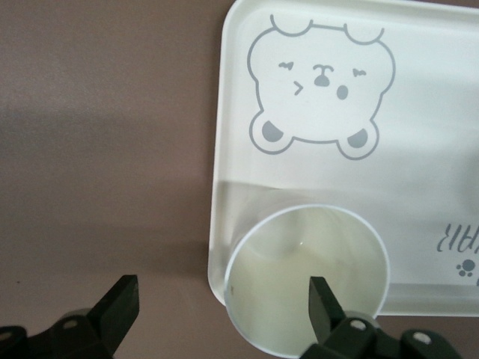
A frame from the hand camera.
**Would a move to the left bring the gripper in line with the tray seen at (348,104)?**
No

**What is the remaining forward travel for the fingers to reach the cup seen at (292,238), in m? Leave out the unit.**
0.048

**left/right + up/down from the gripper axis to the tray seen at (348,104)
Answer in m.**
0.084 right / 0.113 up

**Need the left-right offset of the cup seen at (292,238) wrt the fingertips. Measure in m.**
0.047 right

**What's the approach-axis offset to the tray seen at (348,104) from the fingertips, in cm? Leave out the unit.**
4.7

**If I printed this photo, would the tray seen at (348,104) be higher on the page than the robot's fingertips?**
Yes

